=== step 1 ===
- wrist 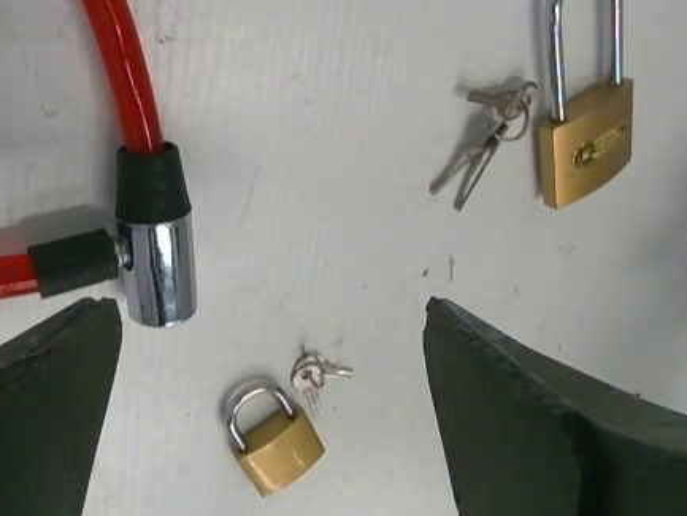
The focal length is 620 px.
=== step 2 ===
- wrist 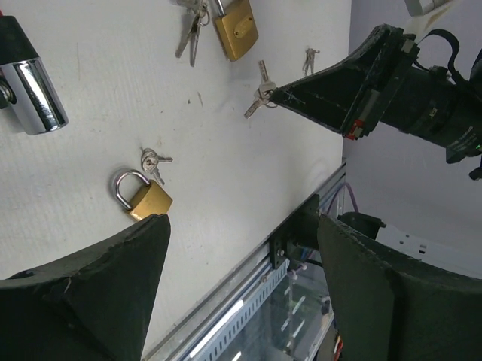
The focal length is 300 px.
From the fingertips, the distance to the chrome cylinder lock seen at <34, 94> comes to 13.5 cm.
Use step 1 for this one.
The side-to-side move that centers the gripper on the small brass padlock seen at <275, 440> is 0.3 cm right.
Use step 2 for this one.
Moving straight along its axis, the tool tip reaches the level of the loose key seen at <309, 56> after 38.9 cm.
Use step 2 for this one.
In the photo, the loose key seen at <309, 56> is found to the right of the gripper.
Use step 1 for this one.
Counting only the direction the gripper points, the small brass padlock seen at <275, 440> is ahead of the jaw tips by 2.4 cm.
